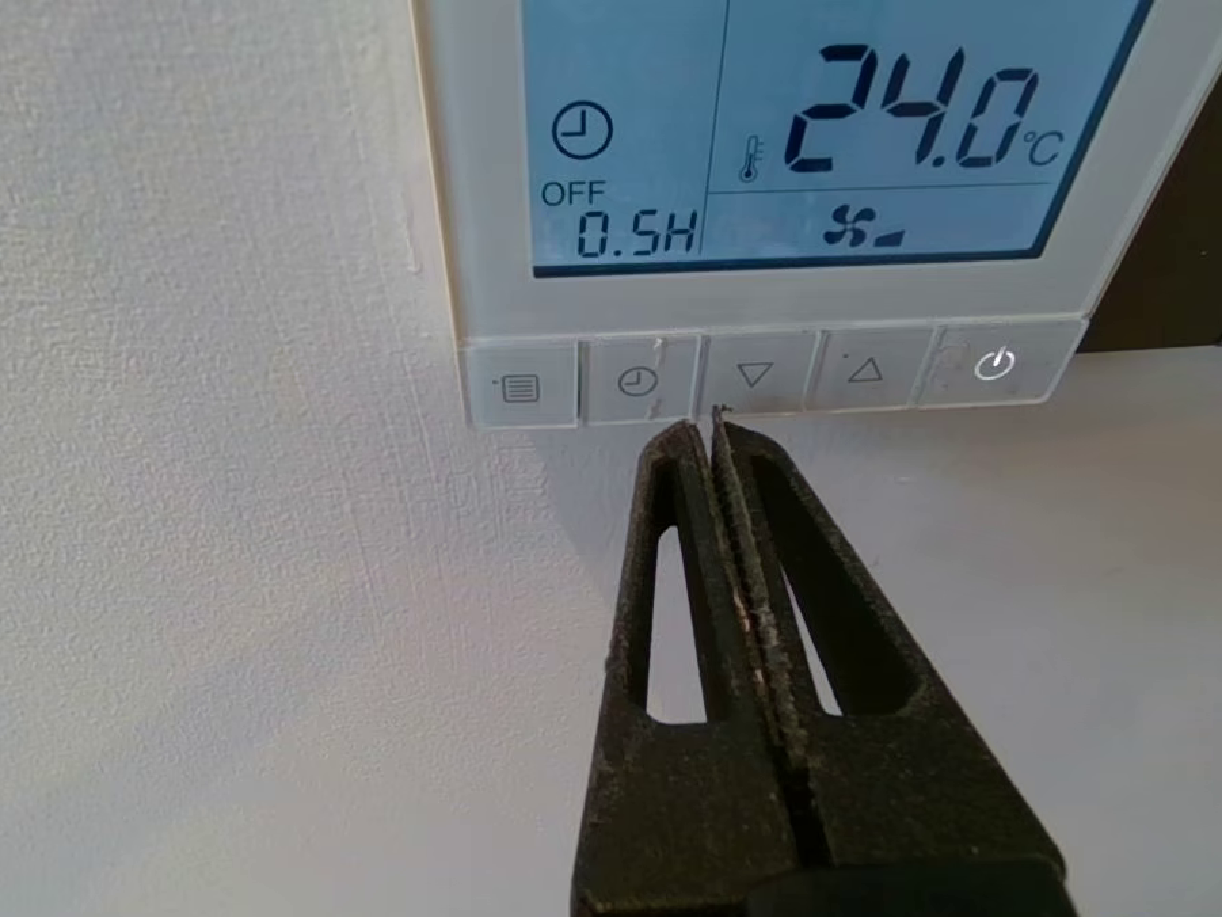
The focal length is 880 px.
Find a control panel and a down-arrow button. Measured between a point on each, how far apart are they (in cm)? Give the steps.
Control panel: at (798, 304), depth ≈ 10.8 cm
Down-arrow button: at (754, 376), depth ≈ 11.6 cm
Gap across the image ≈ 0.9 cm
Depth gap = 11.6 − 10.8 = 0.8 cm
Straight-line distance = √(gap across the image² + depth gap²) = √(0.9² + 0.8²) = 1.2 cm
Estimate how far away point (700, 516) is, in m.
0.105
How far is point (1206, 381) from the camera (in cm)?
15.0
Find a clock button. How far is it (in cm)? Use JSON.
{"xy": [639, 381], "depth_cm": 11.5}
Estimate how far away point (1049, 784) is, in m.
0.260
